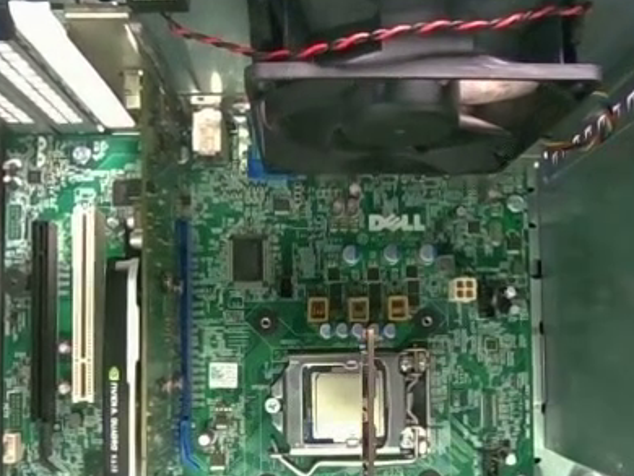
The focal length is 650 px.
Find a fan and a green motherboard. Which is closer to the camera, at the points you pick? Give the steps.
Fan: at (439, 103), depth ≈ 19.0 cm
Green motherboard: at (194, 301), depth ≈ 29.8 cm
Compare the depths: 19.0 < 29.8
Closer: fan
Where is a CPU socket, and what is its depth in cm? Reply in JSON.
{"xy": [317, 415], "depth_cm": 29.3}
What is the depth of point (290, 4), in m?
0.16
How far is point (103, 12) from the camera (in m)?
0.19
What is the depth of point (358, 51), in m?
0.16
